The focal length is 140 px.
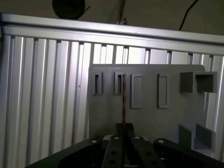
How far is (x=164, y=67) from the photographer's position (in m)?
0.240

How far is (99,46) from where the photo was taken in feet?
0.801

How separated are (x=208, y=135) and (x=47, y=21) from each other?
327mm

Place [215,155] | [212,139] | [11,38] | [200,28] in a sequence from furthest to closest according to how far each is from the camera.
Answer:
[200,28] → [215,155] → [11,38] → [212,139]

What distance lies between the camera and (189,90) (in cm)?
21.4

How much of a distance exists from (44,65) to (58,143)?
14.2 centimetres

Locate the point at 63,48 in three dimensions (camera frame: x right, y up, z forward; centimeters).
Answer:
(-8.5, 6.5, 24.2)

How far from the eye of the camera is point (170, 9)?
106.5cm

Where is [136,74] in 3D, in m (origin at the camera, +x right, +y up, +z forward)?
(0.041, 0.019, 0.234)

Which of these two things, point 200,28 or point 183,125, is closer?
point 183,125

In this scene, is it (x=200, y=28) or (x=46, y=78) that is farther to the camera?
(x=200, y=28)

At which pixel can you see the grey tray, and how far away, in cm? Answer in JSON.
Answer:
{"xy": [105, 115], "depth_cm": 24.1}

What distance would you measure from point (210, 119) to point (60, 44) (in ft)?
1.007

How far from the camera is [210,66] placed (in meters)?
0.253

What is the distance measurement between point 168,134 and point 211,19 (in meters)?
1.241

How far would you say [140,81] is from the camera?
234 millimetres

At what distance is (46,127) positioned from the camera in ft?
0.807

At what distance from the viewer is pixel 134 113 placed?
0.791 feet
